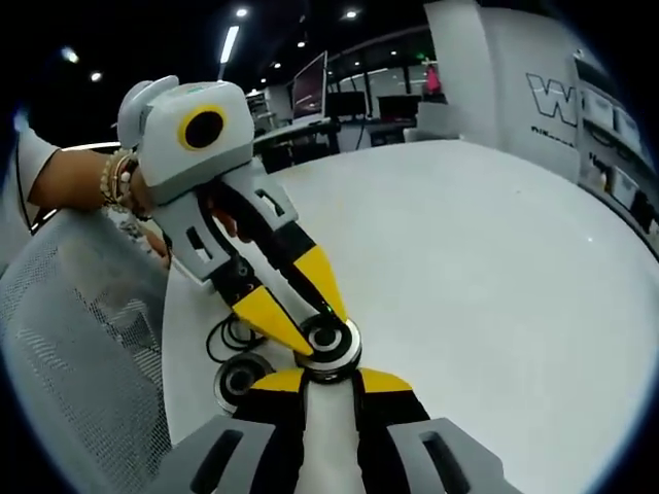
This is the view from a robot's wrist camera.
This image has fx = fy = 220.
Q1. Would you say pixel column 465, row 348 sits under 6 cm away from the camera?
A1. no

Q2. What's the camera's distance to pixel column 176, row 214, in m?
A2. Roughly 0.102 m from the viewpoint.

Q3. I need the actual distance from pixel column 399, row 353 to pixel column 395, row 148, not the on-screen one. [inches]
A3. Approximately 23.6 in.

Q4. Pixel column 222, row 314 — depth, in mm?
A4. Roughly 170 mm from the viewpoint.

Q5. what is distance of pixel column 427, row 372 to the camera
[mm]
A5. Around 110 mm.

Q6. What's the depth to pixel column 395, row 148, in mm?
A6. The depth is 563 mm.

